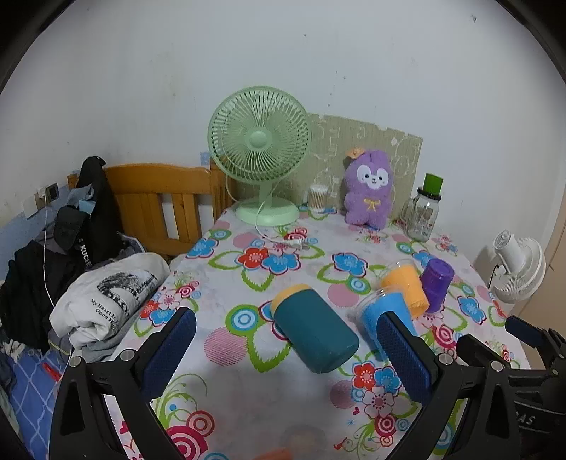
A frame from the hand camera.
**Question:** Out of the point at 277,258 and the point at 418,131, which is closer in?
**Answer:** The point at 277,258

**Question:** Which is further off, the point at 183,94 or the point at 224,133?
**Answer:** The point at 183,94

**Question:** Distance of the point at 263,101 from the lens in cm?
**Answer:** 35.9 cm

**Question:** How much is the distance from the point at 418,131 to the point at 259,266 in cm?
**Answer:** 60.3 cm

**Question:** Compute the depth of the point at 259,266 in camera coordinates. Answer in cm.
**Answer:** 39.6 cm

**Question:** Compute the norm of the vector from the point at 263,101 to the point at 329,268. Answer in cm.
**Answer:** 35.5 cm

